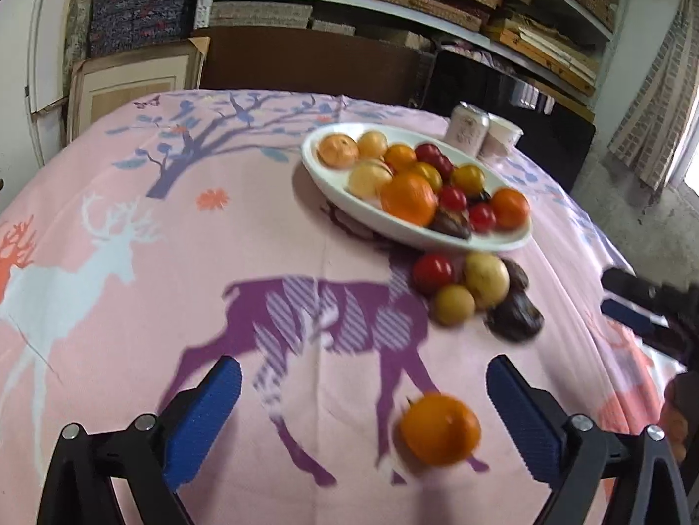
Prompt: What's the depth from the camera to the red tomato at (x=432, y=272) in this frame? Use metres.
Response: It's about 0.208m away.

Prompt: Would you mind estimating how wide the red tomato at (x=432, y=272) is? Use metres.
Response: roughly 0.031m

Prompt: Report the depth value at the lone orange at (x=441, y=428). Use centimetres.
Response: Its depth is about 12.5cm.

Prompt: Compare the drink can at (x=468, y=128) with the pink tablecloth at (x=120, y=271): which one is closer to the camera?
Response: The closer one is the pink tablecloth.

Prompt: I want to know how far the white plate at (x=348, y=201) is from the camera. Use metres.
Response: The white plate at (x=348, y=201) sits about 0.224m away.

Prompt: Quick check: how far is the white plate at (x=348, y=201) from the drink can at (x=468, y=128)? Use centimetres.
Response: 33.3cm

